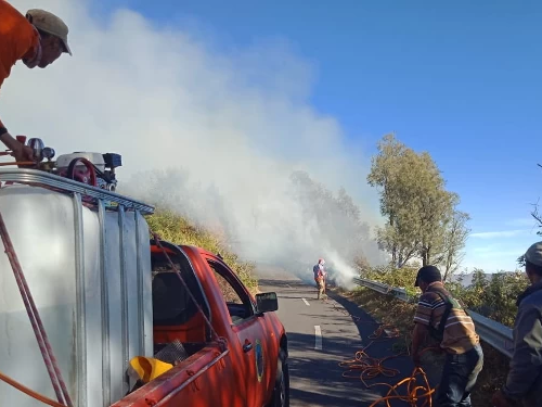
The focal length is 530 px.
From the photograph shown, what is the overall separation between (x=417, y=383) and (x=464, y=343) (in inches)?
127

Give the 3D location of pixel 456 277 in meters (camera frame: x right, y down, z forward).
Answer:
(3.91, 1.55, 11.19)

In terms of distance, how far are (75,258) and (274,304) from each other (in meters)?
2.81

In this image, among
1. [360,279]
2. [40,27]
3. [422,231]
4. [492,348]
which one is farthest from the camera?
[422,231]

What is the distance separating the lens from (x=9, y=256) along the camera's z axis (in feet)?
6.54

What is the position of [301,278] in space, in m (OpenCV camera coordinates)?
(2.16, 5.23, 37.16)

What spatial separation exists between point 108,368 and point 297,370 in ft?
19.7

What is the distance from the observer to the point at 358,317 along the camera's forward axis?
14.6 metres

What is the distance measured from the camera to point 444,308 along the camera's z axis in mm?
4555

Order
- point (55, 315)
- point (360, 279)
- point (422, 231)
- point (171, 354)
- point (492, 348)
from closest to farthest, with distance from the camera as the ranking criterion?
point (55, 315)
point (171, 354)
point (492, 348)
point (360, 279)
point (422, 231)

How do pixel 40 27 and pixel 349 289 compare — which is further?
pixel 349 289

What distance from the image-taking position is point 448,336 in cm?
447

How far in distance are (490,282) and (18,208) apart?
7557mm

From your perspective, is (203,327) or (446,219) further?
(446,219)

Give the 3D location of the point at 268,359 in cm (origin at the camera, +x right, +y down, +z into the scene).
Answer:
(-3, 147, 500)

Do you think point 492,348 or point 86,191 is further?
point 492,348

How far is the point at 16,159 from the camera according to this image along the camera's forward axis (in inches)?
126

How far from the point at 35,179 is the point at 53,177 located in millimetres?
84

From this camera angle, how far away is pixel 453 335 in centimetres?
444

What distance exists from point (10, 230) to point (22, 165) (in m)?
1.16

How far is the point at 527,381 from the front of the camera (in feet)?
9.89

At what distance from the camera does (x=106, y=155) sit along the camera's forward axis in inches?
146

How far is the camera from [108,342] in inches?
104
